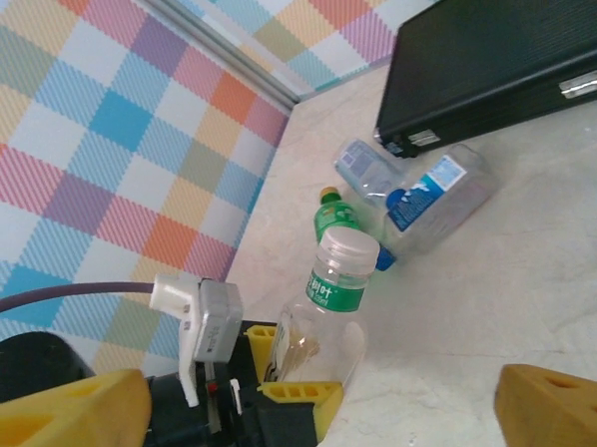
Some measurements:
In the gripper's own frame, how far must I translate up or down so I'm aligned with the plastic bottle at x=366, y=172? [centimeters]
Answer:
7.0cm down
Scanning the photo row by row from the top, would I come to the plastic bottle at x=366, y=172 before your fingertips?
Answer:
Yes
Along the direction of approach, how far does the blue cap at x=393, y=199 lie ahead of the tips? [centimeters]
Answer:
About 37.4cm
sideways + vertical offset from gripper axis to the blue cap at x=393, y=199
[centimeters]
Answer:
9.1cm to the right, then 8.9cm down
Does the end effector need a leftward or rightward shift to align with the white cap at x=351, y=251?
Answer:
Right
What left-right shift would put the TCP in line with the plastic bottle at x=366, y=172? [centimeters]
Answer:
6.3cm to the right
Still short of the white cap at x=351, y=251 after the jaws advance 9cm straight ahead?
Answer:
Yes
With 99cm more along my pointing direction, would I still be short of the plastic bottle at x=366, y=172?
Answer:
No
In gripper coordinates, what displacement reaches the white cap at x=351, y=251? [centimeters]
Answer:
2.2cm to the right, then 4.6cm down, then 15.7cm forward
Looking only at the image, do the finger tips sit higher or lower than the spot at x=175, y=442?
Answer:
Higher
